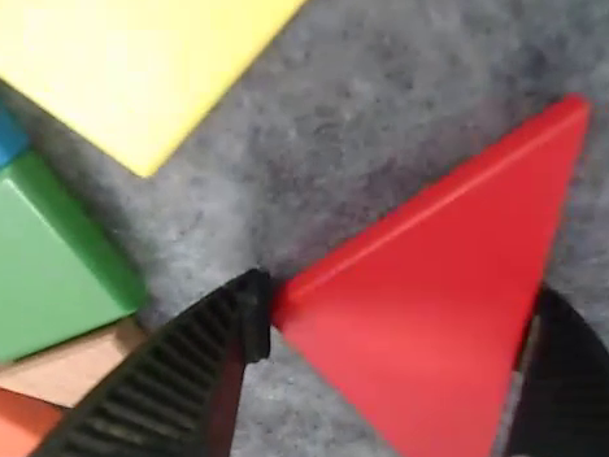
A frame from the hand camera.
> Depth comparison between point [447, 35] and point [356, 407]: which is farther?
point [356, 407]
> Between point [472, 161] and the red triangle near [443, 288], how far is it (metres)? Leave out the unit.
0.024
> Let me know the depth of point [351, 216]. (in metres) Leave out the unit.
0.107
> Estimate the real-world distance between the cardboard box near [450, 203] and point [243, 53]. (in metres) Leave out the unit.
Not visible.
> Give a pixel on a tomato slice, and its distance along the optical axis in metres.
Tomato slice not found.
